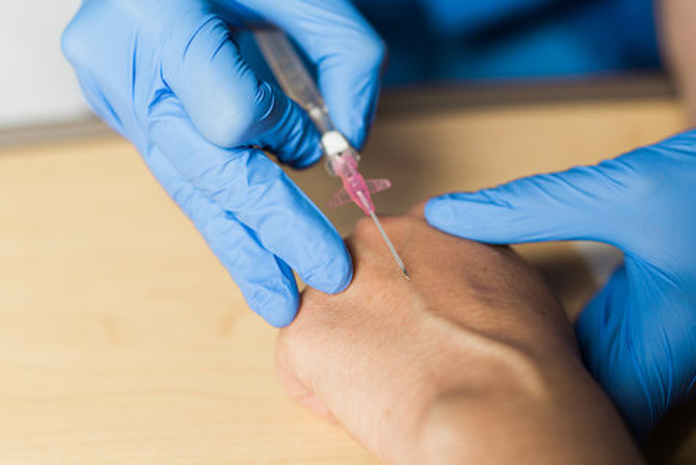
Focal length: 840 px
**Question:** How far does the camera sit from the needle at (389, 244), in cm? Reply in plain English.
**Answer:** From where the picture was taken, the needle at (389, 244) is about 26.2 cm away.

